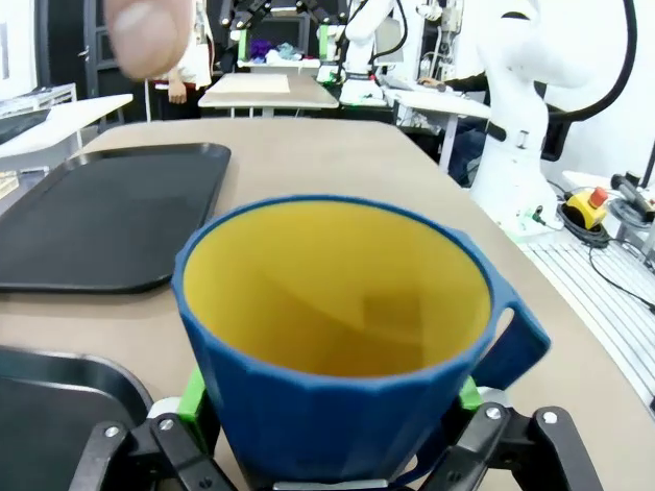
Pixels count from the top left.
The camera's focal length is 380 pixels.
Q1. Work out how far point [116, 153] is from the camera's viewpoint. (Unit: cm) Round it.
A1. About 50 centimetres.

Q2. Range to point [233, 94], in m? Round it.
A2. About 1.63 metres.

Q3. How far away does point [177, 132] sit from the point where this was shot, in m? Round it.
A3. About 0.64 metres.

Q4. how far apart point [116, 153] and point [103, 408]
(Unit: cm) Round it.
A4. About 45 centimetres.

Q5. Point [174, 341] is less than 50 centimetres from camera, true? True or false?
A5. True.

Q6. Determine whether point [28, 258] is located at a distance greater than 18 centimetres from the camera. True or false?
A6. True.

